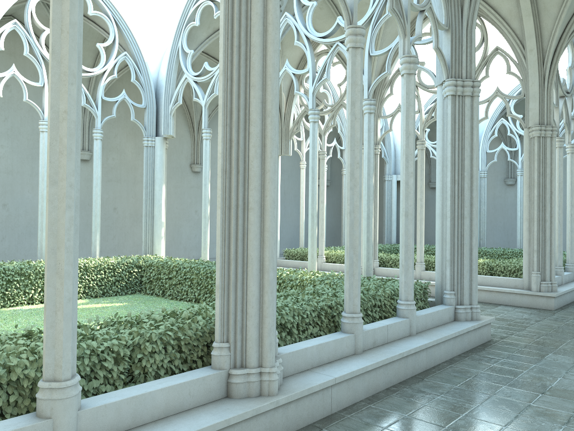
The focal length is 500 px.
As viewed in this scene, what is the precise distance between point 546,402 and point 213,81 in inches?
373

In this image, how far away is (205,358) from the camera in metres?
4.49

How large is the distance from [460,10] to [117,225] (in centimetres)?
1326

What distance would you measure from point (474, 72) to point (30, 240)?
43.7ft

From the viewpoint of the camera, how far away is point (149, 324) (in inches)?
176

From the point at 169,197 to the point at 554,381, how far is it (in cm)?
1527

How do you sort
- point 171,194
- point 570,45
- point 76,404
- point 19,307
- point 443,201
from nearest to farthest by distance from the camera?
point 76,404, point 443,201, point 19,307, point 570,45, point 171,194

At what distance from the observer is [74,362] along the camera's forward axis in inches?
128

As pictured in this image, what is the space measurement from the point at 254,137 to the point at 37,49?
9.29 metres

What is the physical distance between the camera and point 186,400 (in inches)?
151

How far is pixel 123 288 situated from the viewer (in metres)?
11.6

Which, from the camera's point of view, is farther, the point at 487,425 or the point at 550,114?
the point at 550,114

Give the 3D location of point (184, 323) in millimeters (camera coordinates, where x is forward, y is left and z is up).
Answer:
(4498, 926, -976)

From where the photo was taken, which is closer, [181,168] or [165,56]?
[165,56]

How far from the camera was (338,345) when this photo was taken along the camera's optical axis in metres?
5.33

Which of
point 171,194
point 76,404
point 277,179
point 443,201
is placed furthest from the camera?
point 171,194

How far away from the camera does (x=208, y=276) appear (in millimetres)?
10250

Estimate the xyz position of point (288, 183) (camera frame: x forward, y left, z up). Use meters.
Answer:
(23.90, -0.07, 1.55)

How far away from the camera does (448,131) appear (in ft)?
25.2

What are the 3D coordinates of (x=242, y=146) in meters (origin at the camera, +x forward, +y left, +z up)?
(4.24, 0.38, 0.59)

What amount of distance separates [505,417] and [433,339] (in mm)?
1676

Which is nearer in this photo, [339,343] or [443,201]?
[339,343]

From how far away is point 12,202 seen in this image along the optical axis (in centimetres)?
1470
